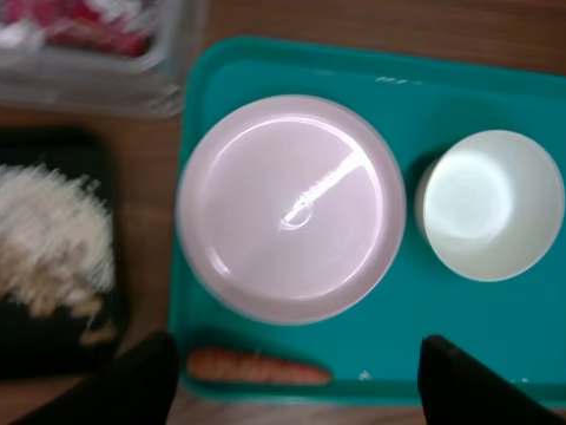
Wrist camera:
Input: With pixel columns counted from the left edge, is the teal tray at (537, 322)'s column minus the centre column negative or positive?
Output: Positive.
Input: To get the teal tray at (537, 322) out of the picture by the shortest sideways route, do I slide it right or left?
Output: Right.
